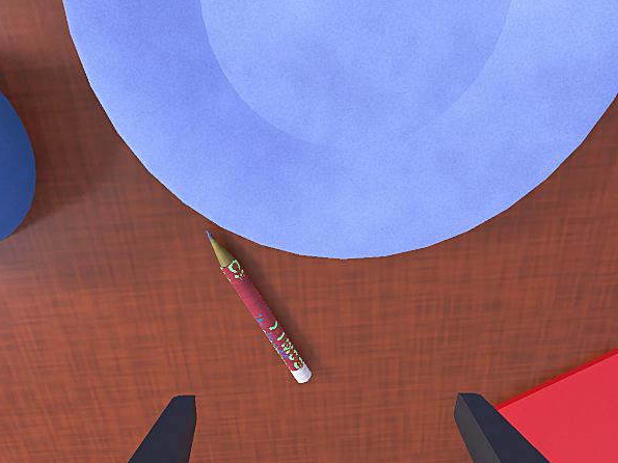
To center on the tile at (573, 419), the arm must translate right.
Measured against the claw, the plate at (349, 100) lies right.
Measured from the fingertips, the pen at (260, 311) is 12.9cm away.
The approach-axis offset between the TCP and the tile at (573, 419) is 12.1cm.
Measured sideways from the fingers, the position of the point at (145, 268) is 7.4cm left.
